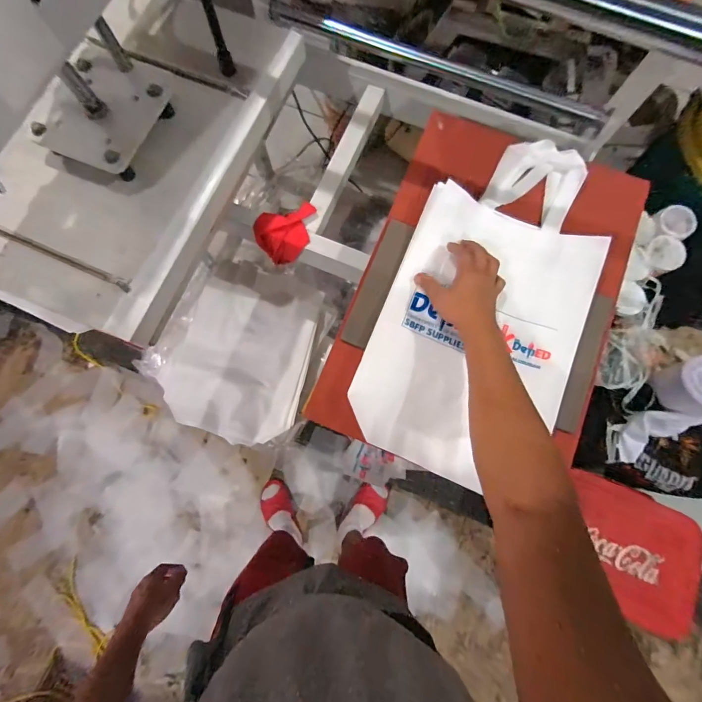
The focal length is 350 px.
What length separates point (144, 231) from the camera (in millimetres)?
525

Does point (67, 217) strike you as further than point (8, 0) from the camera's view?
Yes

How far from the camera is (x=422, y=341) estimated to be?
0.543 m

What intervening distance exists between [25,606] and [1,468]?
53.5 centimetres

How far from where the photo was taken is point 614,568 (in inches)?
38.66

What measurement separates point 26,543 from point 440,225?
1888 millimetres

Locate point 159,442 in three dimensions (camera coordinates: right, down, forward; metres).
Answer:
(-0.774, 0.370, 1.404)

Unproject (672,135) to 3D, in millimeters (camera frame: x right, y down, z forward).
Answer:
(989, -664, 1069)

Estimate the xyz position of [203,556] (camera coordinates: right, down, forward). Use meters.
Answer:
(-0.569, 0.791, 1.335)

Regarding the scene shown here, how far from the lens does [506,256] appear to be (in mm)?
576

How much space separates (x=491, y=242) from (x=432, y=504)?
112.4 cm

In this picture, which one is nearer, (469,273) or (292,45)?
(469,273)

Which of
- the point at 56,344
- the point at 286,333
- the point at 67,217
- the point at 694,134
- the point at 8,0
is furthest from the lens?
the point at 56,344

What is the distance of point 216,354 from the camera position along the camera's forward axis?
0.857 meters

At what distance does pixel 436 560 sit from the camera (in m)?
1.344

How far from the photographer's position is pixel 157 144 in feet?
1.870

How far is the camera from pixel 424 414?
1.749 ft

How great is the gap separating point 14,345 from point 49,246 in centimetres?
129.7

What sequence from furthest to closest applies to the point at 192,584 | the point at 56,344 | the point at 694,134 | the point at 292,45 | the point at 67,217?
the point at 56,344, the point at 192,584, the point at 694,134, the point at 292,45, the point at 67,217

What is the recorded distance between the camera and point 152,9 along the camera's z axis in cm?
63.6

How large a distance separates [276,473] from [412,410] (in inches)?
41.15

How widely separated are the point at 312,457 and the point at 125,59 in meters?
1.259
